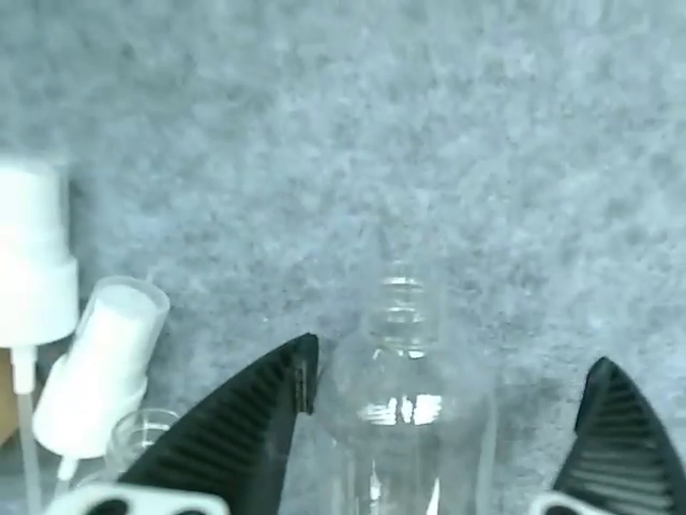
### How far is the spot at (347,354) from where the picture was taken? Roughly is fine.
13 centimetres.

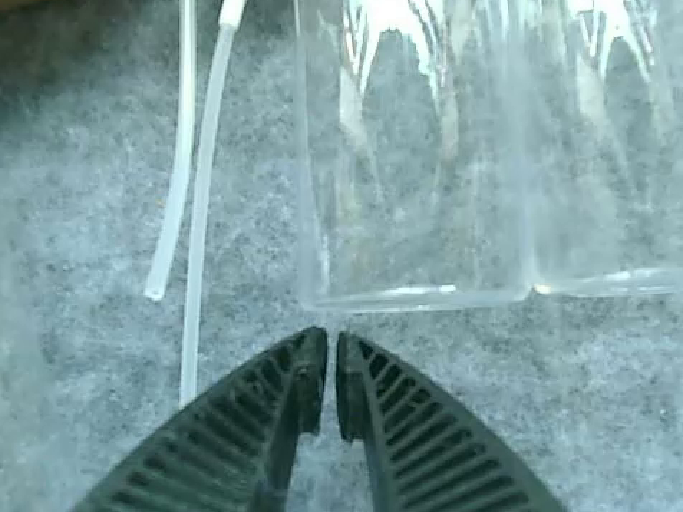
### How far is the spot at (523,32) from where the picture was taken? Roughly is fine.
14 centimetres.

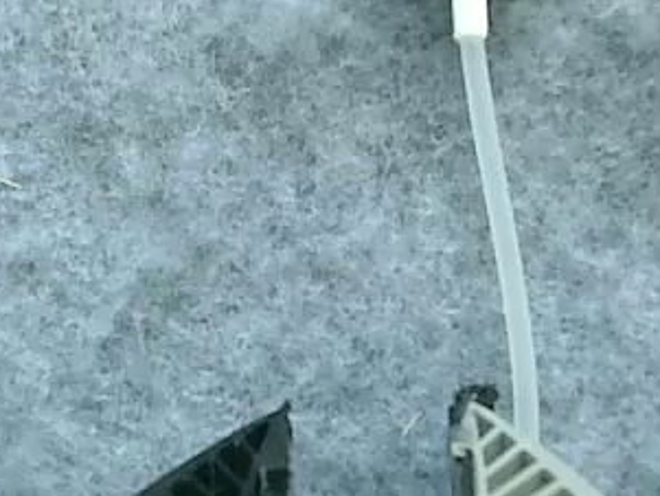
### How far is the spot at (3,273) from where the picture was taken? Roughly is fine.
14 centimetres.

